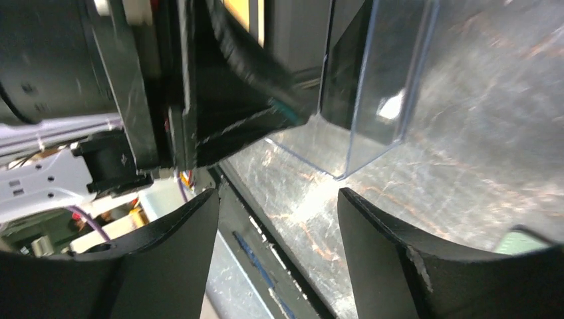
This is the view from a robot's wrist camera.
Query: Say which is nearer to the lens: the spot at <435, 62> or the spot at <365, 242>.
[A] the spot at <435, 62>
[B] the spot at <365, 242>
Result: [B] the spot at <365, 242>
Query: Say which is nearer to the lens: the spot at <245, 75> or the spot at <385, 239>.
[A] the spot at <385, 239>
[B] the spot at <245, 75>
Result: [A] the spot at <385, 239>
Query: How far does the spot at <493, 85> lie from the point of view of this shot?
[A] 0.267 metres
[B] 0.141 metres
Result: [B] 0.141 metres
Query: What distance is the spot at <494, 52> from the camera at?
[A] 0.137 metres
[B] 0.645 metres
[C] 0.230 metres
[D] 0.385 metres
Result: [A] 0.137 metres
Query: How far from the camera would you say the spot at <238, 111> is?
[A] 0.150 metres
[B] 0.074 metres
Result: [A] 0.150 metres
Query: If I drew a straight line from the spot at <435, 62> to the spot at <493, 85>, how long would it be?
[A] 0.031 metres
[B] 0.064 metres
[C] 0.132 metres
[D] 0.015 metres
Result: [A] 0.031 metres
